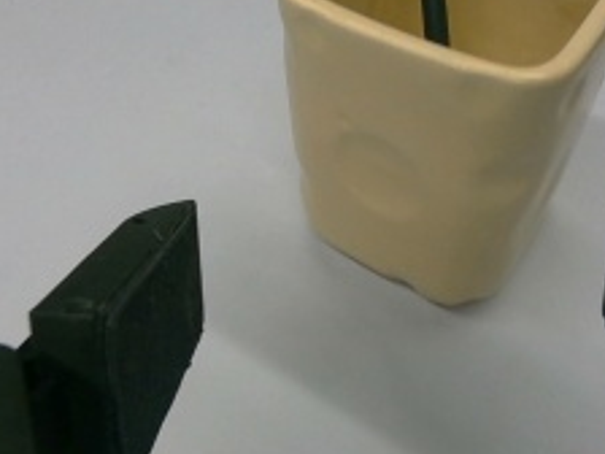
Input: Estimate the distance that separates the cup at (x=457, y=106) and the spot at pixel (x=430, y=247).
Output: 6 centimetres
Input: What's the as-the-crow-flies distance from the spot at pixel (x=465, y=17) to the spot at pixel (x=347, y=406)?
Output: 14 centimetres
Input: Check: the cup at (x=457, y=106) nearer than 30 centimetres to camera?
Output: yep
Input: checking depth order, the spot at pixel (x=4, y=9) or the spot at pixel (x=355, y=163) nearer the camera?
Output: the spot at pixel (x=355, y=163)
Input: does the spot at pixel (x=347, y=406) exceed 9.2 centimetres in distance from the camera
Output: yep
